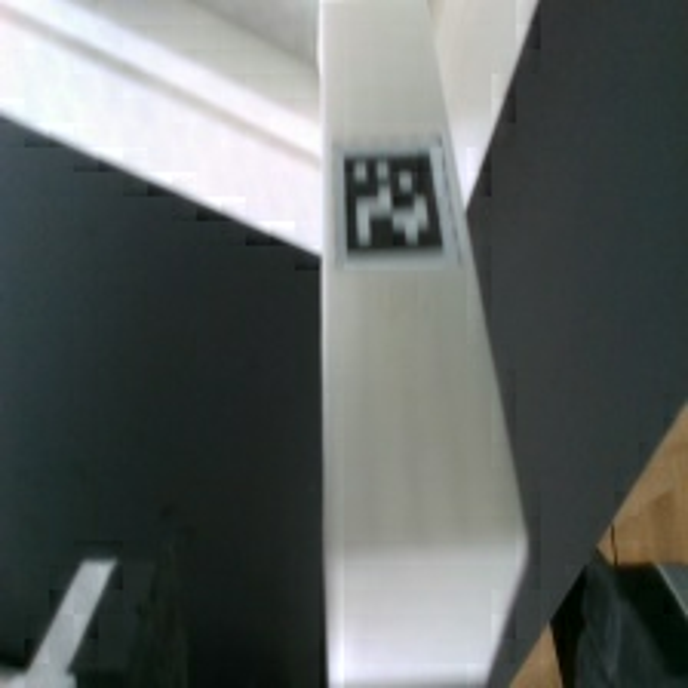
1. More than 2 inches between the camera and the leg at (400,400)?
yes
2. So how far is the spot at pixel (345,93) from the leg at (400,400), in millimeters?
59 millimeters
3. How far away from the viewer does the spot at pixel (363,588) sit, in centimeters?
7.5 centimeters
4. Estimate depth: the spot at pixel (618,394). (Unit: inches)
10.6 inches
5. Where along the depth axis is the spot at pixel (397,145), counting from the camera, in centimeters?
11.6 centimeters
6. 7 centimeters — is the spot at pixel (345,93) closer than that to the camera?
no
